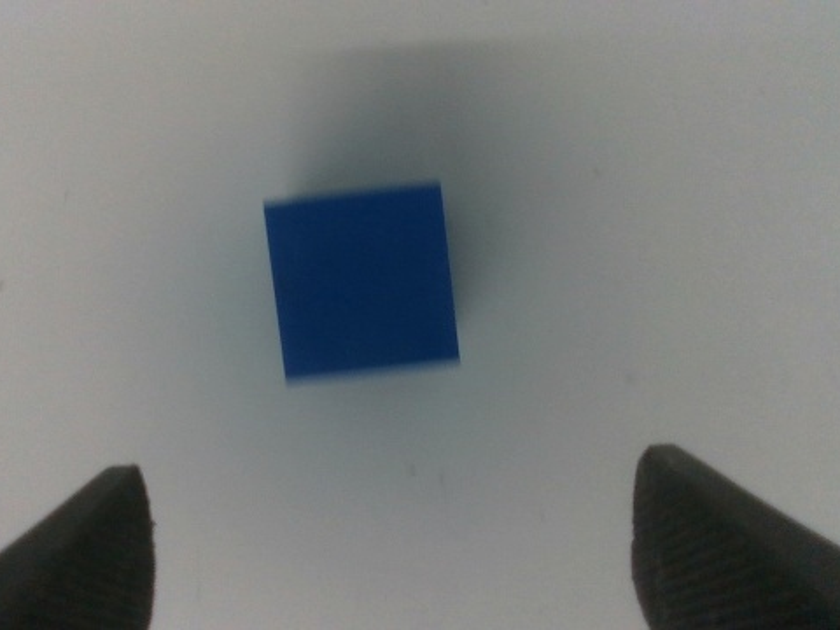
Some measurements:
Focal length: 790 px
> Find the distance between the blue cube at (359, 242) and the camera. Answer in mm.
215 mm.
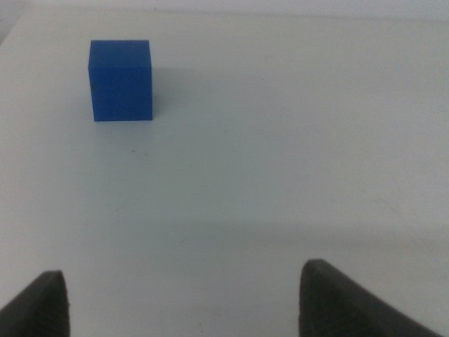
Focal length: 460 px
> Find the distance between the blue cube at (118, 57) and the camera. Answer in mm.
374 mm.
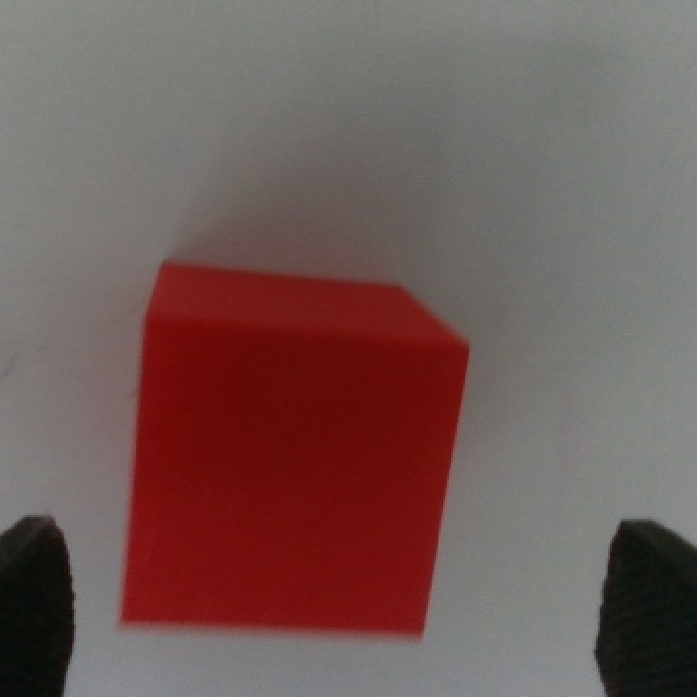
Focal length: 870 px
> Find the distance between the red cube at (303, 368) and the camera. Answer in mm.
129 mm.
